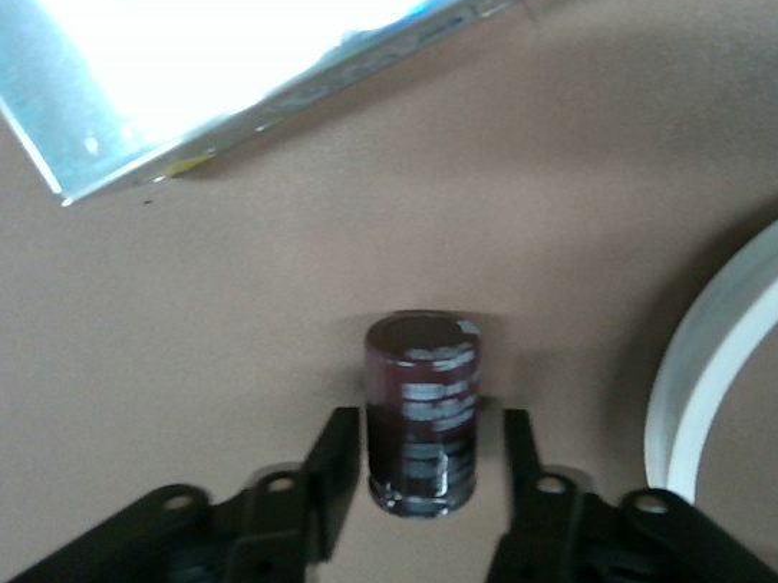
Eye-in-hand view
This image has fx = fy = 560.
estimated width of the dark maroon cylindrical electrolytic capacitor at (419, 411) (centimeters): 2.8
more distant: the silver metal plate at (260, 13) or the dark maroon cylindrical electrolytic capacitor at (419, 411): dark maroon cylindrical electrolytic capacitor
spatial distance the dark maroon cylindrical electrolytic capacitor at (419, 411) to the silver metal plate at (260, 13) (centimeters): 9.3
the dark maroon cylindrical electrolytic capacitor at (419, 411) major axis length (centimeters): 5.2
